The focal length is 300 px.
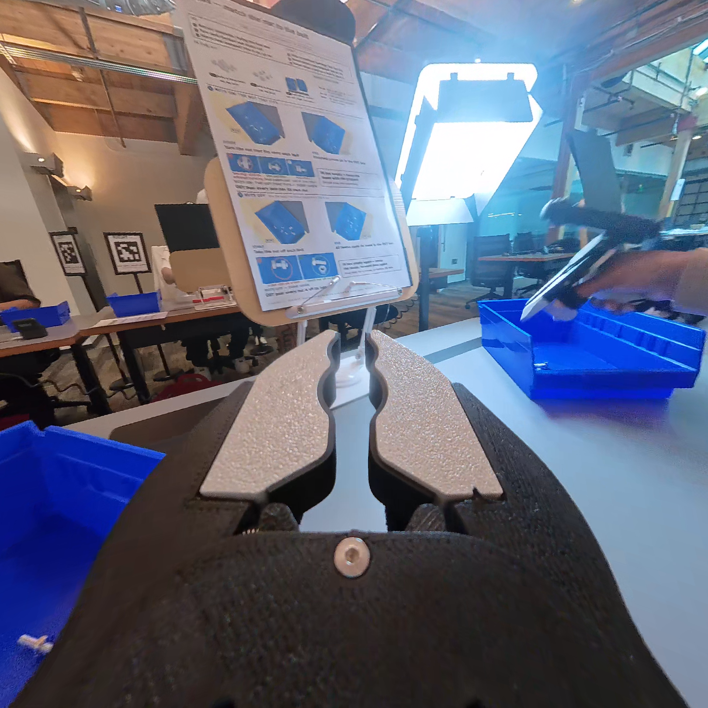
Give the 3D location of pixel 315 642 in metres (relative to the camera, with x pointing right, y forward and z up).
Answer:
(-0.005, 0.041, -0.040)

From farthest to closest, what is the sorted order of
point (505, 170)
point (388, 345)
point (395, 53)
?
point (395, 53) → point (505, 170) → point (388, 345)

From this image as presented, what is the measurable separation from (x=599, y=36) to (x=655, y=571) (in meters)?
6.027

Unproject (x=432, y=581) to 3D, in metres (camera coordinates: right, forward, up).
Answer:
(0.012, 0.047, -0.036)

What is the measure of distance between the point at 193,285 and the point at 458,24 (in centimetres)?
430.3

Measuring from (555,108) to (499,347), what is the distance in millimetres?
6302

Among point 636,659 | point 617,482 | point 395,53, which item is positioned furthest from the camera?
point 395,53

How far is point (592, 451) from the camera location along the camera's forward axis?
33.8 cm

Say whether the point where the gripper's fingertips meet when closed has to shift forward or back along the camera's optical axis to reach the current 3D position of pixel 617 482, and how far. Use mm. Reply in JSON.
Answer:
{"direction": "forward", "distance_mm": 151}

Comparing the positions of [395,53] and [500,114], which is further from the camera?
[395,53]

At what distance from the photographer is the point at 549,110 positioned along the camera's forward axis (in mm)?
4681

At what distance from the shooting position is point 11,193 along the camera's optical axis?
119.26 inches

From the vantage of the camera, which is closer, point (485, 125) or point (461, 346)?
point (485, 125)

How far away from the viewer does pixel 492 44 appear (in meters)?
3.682

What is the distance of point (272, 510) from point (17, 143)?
512.4 centimetres

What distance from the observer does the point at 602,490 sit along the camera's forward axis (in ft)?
0.944

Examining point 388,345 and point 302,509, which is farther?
point 388,345

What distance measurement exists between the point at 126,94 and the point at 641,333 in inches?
260.44

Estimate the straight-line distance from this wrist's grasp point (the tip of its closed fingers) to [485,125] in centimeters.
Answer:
59.1

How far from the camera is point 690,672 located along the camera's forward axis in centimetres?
16.7

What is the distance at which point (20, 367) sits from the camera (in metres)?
1.236

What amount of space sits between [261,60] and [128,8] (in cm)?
295.0

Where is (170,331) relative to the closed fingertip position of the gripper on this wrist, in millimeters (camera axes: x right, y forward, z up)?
(-969, 1422, 111)

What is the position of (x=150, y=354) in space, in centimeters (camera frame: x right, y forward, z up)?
(-227.7, 332.5, -1.0)

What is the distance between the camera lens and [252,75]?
42.5cm

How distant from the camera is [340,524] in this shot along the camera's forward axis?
10.75 inches

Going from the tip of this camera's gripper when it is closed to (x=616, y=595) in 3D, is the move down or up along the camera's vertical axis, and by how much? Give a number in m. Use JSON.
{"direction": "down", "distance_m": 0.049}
